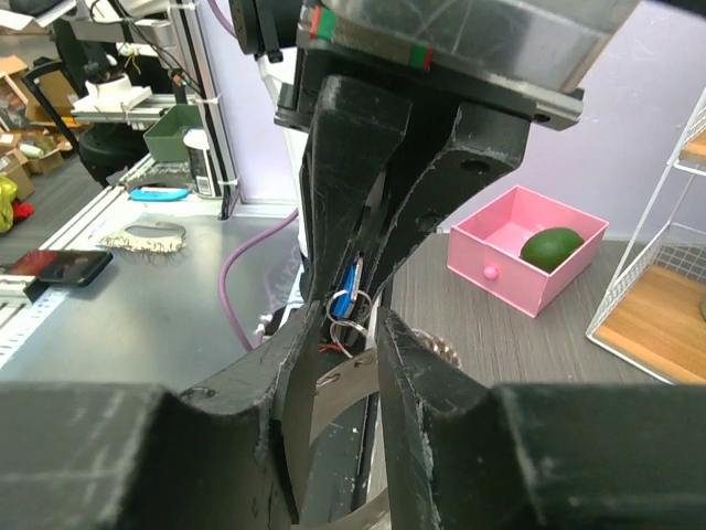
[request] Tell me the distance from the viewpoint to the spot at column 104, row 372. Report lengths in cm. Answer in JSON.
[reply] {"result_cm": 52.7}
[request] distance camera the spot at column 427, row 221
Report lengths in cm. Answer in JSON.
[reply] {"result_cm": 14.7}
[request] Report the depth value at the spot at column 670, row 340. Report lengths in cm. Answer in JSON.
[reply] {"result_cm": 51.4}
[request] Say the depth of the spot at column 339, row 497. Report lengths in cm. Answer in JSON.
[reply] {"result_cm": 40.5}
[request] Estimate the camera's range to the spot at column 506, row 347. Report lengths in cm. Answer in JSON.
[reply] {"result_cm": 53.5}
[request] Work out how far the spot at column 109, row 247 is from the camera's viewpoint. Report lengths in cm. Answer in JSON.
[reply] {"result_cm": 72.5}
